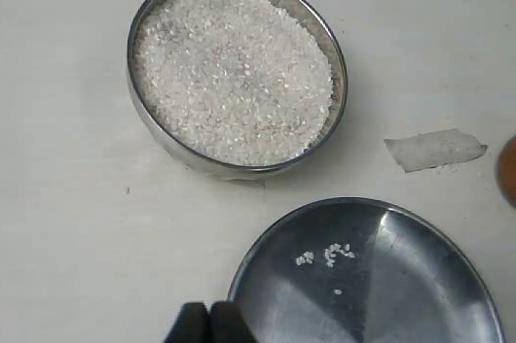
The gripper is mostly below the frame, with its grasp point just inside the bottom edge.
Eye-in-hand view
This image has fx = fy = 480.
Prompt: Would the bowl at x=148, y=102 remain out ahead of the end effector after it moves 300 millimetres forward?
Response: no

Prompt: What's the gripper-frame vertical offset between the gripper's line and the bowl?
Response: up 34 millimetres

Prompt: Do I correct left or right to get aligned with the bowl?
Response: left

